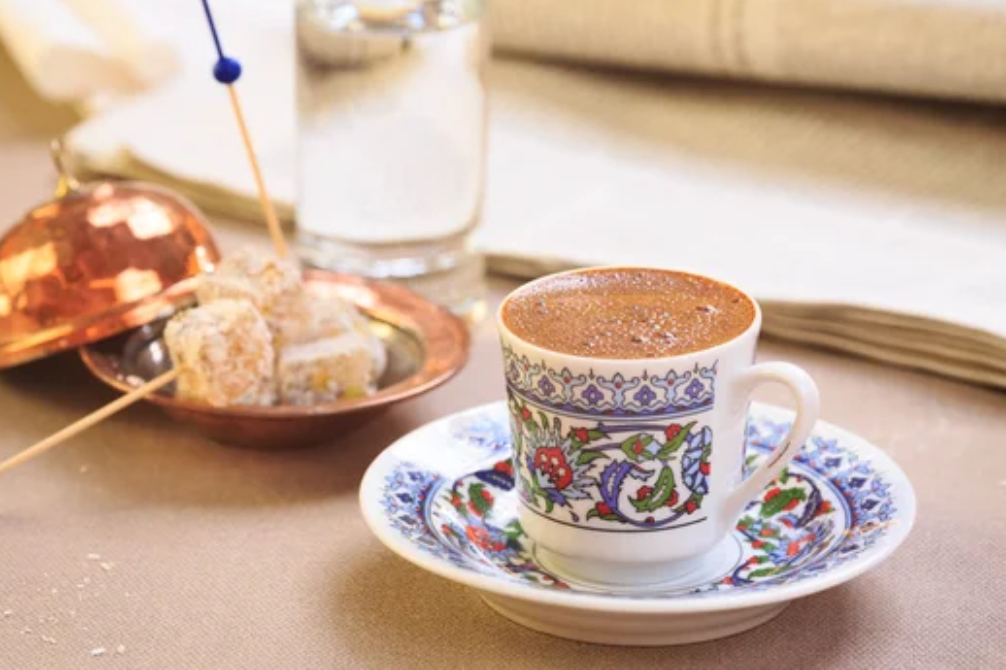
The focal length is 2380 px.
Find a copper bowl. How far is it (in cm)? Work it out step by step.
Pixel: (301, 426)
Opposite edges: (96, 375), (465, 344)
Size in the image = √((465 - 96)² + (375 - 344)²) = 370 px
Real size ≈ 9.4 cm
Depth = focal length · real size / size in the image = 2380 · 9.4 / 370 = 60.5 cm
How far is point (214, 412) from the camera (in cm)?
56.9
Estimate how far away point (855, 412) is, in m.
0.604
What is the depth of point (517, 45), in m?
0.857
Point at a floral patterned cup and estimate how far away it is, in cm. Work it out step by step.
Pixel: (637, 451)
Opposite edges: (517, 486), (816, 404)
Size in the image = √((816 - 517)² + (486 - 404)²) = 310 px
Real size ≈ 6.5 cm
Depth = focal length · real size / size in the image = 2380 · 6.5 / 310 = 49.9 cm
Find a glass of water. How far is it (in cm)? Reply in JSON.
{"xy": [393, 98], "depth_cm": 67.5}
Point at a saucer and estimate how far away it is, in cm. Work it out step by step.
Pixel: (713, 601)
Opposite edges: (368, 523), (904, 538)
Size in the image = √((904 - 368)² + (538 - 523)²) = 536 px
Real size ≈ 11.7 cm
Depth = focal length · real size / size in the image = 2380 · 11.7 / 536 = 52.0 cm
